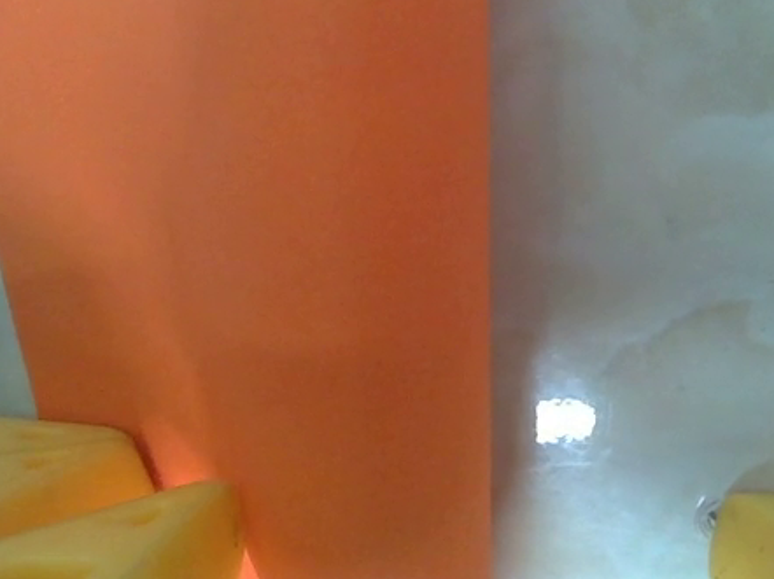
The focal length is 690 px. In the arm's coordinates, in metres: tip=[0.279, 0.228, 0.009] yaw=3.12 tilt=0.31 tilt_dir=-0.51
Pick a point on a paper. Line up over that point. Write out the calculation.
Paper: pixel (239, 144)
Going straight down, the gripper lands at: (488, 513)
Gap right in the picture ≈ -0.029 m
Gap up in the picture ≈ 0.050 m
Picture right, in the arm's axes = (cos(yaw), sin(yaw)) = (cos(3.12), sin(3.12)) = (-1.000, 0.022)
Picture up, in the arm's axes = (-sin(yaw), cos(yaw)) = (-0.022, -1.000)
Move = gap right * picture right + gap up * picture up = -0.029 * (-1.000, 0.022) + 0.050 * (-0.022, -1.000) = (0.028, -0.051) m
Target = tip + move = (0.279, 0.228) + (0.028, -0.051) = (0.307, 0.177) m
Distance to move = sqrt(0.028^2 + (-0.051)^2) = 0.058 m
Lined up before moving (within 0.02 m)? 0.058 >= 0.02, so no
